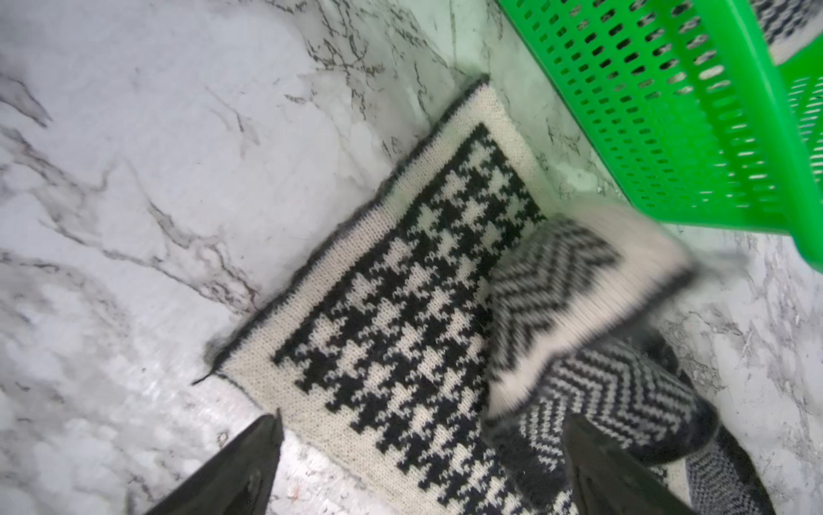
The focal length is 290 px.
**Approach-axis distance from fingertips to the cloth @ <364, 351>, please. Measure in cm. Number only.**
5.5

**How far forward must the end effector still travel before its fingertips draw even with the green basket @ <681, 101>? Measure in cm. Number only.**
10.4

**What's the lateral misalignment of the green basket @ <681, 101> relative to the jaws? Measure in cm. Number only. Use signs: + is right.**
+13.7

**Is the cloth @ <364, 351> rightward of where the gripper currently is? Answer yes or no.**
No

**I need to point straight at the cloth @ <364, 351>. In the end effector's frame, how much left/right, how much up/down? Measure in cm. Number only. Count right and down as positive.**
(-2.7, +2.1)

